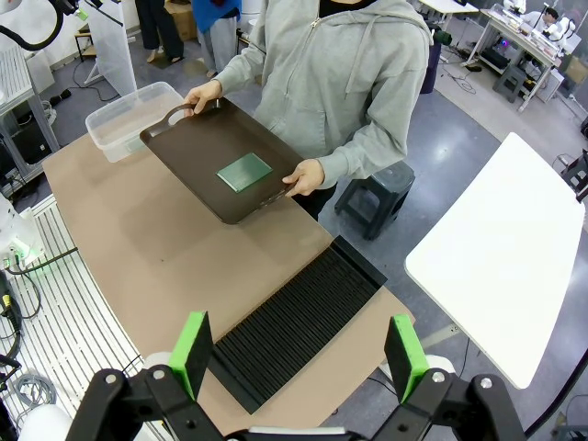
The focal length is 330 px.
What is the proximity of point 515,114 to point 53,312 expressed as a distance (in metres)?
4.530

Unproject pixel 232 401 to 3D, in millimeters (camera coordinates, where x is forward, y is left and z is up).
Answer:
(673, 139, -393)

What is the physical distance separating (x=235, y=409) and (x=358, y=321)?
14.61 inches

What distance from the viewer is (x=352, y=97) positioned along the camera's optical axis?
767mm

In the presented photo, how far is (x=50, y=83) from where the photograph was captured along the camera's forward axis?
7.455 ft

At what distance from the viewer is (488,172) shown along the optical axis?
1.194 meters

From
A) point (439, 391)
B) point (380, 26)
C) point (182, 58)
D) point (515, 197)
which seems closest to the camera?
point (439, 391)

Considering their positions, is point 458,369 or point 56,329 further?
point 458,369

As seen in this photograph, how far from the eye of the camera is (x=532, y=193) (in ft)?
3.893

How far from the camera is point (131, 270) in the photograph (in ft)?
2.614

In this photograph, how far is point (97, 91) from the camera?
2.306 metres

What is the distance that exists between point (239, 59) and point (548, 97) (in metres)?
5.080

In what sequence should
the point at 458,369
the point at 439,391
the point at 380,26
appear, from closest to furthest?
1. the point at 439,391
2. the point at 380,26
3. the point at 458,369

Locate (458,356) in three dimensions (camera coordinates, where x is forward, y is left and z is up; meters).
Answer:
(1.673, -0.964, -0.757)

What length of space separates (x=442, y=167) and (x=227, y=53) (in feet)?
6.339

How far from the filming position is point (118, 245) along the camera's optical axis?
82.5 centimetres

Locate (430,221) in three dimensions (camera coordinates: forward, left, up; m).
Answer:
(2.147, -0.936, 0.039)

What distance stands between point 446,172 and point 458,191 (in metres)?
0.196

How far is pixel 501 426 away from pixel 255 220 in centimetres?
87.4

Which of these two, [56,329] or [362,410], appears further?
[362,410]

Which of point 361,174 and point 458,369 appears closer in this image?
point 361,174

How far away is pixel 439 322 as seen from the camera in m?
1.767

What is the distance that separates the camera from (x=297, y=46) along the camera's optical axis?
0.730m
